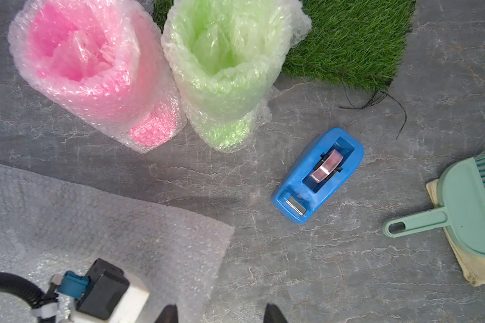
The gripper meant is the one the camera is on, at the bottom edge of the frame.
Counting only the direction the gripper points, the flat bubble wrap sheet at (88, 231) is ahead of the jaw tips by 210 mm.
The blue tape dispenser at (319, 174) sits 226 mm from the gripper's fingertips.
The flat bubble wrap sheet at (88, 231) lies to the gripper's left.
